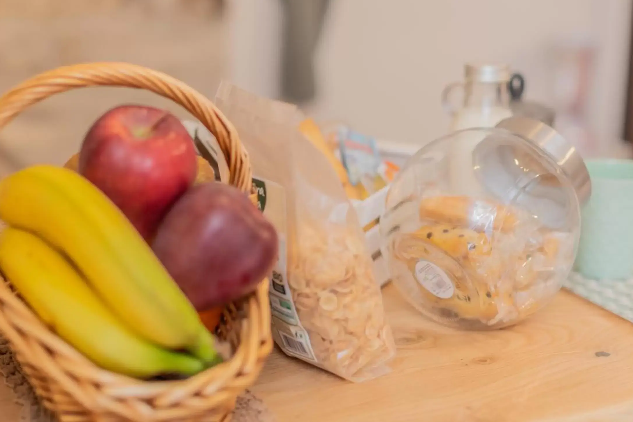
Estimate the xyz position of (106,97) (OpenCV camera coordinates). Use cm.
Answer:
(-43, -23, 153)

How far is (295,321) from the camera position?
0.60 metres

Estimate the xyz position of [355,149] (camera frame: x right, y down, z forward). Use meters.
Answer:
(0.05, -0.07, 0.85)

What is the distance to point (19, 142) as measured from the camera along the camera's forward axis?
4.93 ft

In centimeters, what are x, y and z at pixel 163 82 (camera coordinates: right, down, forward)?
(-12, -10, 57)

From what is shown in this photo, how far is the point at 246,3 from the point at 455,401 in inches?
46.2

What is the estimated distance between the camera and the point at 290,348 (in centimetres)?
64

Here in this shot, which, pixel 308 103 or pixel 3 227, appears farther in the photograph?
pixel 308 103

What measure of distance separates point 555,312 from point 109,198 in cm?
46

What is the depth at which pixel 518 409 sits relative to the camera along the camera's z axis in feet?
1.88

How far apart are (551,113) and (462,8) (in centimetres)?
83

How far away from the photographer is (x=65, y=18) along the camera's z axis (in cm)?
148

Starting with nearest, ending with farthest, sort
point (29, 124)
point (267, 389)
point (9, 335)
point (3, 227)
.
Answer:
1. point (9, 335)
2. point (267, 389)
3. point (3, 227)
4. point (29, 124)

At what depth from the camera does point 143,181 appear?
1.74ft

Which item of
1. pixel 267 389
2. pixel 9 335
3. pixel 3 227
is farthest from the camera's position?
pixel 3 227

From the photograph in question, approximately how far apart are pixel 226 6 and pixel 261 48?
111 millimetres

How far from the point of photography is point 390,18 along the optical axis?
168 cm

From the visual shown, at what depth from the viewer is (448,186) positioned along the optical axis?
714 millimetres

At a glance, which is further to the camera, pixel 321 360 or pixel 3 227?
pixel 3 227

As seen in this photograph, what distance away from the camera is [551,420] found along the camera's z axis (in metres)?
0.56

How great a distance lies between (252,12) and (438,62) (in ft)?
1.54

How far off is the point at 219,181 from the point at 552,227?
0.32m
